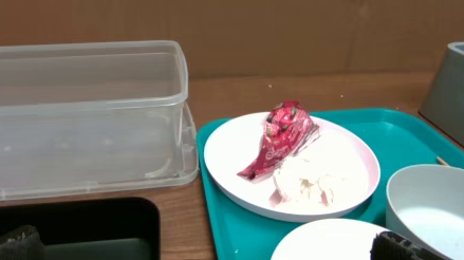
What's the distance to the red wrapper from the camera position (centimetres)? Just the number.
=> 40.7
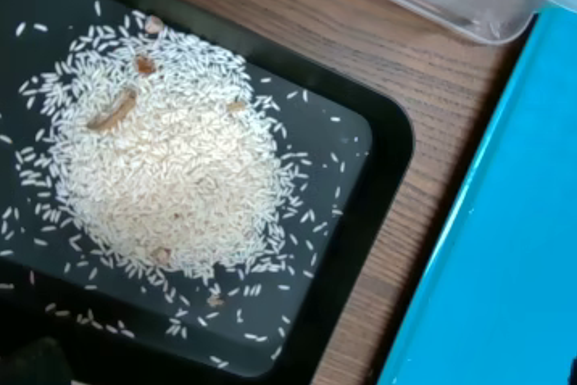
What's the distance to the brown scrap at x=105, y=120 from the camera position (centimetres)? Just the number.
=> 26.9
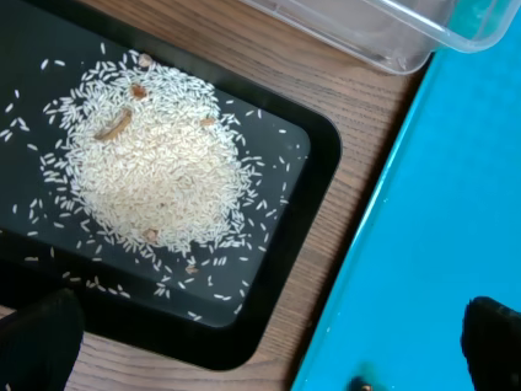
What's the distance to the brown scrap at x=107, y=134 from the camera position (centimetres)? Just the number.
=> 26.8
